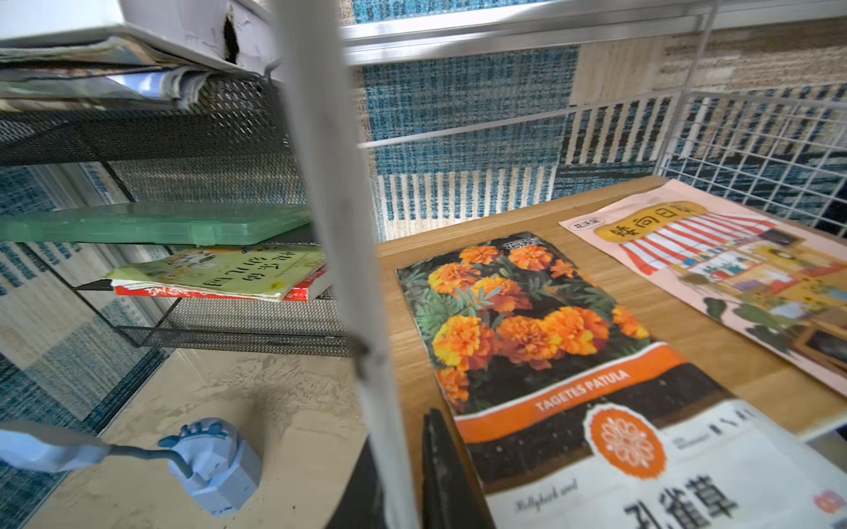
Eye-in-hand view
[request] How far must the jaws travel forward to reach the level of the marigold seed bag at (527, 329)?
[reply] about 52mm
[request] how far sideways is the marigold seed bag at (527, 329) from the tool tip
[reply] right by 58mm
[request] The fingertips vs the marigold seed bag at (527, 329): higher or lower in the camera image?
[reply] lower
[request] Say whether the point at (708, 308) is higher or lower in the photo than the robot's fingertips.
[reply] higher
